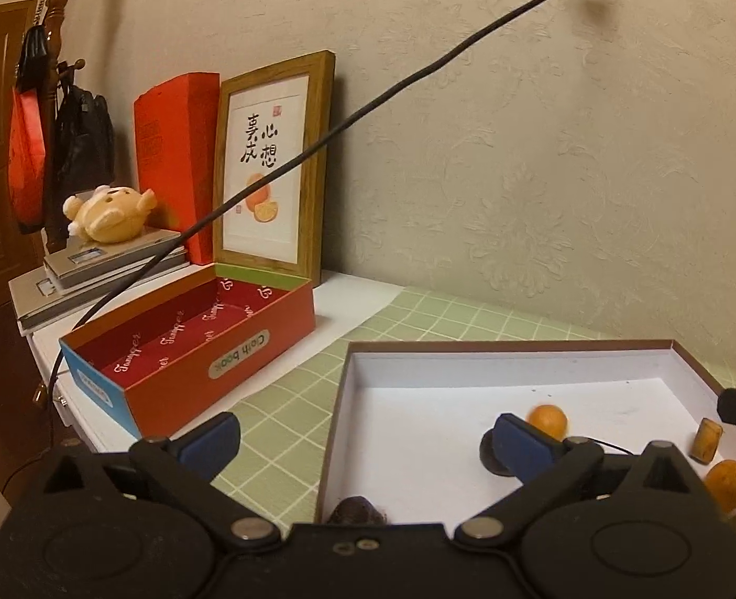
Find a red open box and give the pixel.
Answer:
(195, 346)

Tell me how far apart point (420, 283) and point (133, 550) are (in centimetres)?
53.6

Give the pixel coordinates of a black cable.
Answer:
[378, 99]

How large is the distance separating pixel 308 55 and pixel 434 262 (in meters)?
0.354

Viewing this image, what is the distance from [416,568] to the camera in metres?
0.050

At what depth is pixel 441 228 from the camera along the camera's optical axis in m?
0.519

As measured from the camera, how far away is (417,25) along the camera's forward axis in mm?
426

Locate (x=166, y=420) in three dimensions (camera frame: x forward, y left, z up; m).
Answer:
(0.272, 0.161, -0.095)

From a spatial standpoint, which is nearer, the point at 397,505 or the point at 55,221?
the point at 397,505

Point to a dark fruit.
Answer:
(489, 452)

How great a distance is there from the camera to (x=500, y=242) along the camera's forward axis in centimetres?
47.9

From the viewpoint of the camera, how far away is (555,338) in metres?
0.398

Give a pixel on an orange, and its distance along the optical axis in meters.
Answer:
(548, 420), 0.249 meters

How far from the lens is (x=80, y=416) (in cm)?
29.4

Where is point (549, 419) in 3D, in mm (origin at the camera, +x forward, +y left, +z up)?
(249, -130, -84)

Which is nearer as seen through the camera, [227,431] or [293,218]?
[227,431]

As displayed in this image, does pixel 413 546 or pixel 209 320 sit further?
pixel 209 320

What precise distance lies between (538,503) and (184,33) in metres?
1.001

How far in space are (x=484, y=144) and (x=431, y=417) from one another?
1.102 ft

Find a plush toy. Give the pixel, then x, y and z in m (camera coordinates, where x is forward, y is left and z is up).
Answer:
(108, 214), at (0.595, 0.477, 0.165)

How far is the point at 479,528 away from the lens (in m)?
0.058

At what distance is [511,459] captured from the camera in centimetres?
11.9
